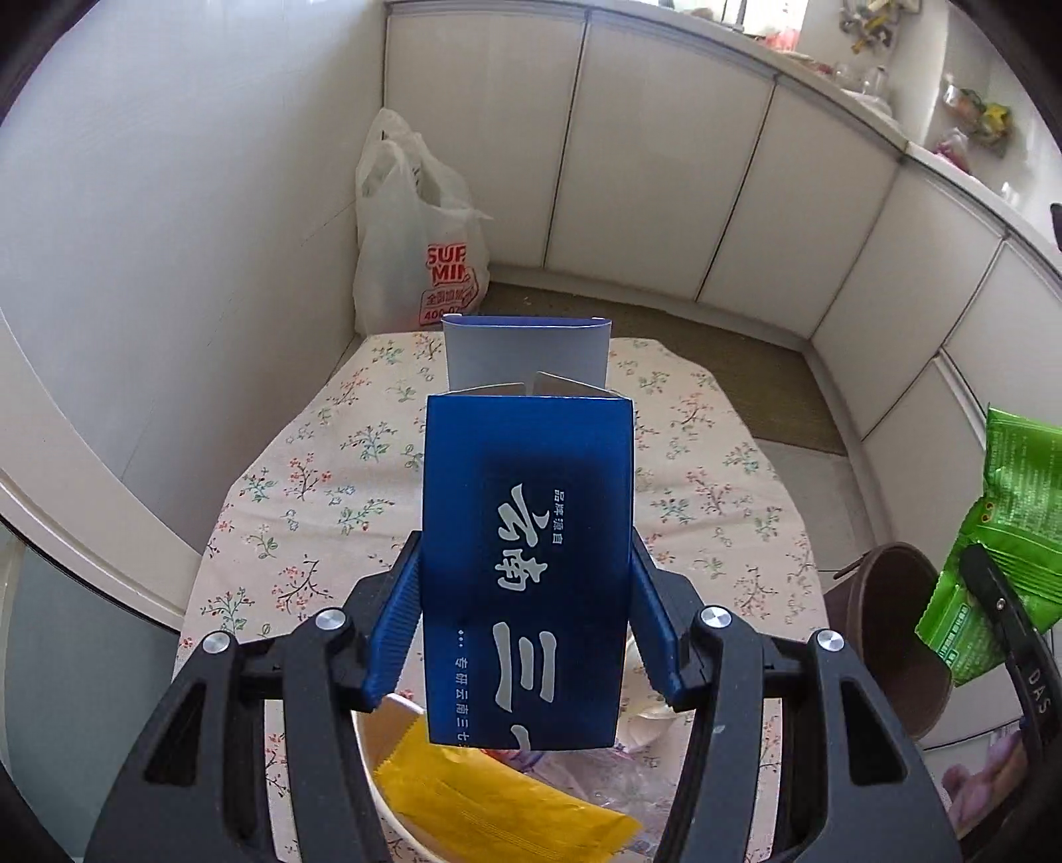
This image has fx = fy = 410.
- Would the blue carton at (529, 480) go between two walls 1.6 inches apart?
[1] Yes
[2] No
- 2
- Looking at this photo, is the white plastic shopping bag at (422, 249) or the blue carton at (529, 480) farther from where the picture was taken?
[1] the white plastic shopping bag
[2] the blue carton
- 1
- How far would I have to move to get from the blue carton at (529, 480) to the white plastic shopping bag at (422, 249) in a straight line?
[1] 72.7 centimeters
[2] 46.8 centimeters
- 1
